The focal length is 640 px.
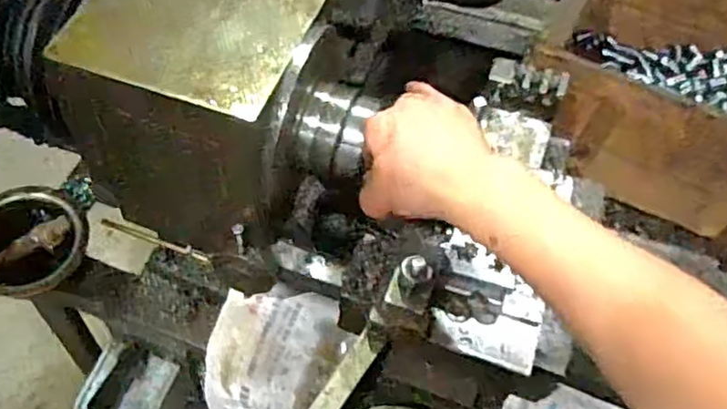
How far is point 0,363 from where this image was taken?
1225 millimetres

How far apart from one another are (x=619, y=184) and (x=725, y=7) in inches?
9.45

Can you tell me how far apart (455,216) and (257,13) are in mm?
221

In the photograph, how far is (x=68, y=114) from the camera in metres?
0.549

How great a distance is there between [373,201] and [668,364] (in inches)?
8.02

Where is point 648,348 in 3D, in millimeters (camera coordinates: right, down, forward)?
(127, 67, 319)

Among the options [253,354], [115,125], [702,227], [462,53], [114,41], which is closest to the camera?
[114,41]

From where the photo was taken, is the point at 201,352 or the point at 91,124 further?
the point at 201,352

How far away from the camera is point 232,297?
0.644 metres

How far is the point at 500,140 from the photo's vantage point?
2.056ft

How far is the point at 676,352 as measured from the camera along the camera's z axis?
312mm

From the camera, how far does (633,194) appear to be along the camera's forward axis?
2.549 feet

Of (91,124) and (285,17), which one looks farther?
(91,124)

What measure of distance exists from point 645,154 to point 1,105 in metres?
0.636

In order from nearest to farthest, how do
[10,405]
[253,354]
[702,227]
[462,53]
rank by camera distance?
[253,354] < [702,227] < [462,53] < [10,405]

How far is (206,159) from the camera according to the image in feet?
1.694

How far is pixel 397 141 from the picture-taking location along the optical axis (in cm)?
43.2

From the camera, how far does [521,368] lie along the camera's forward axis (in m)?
0.455

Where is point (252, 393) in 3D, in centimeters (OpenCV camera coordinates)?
(-11.6, 19.8, 65.3)

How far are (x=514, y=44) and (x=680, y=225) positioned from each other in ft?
1.116

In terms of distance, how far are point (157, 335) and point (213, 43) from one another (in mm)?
344

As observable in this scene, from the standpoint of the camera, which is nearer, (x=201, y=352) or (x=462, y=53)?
(x=201, y=352)

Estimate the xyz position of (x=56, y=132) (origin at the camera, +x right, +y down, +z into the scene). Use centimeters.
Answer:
(-28.4, -6.8, 56.3)
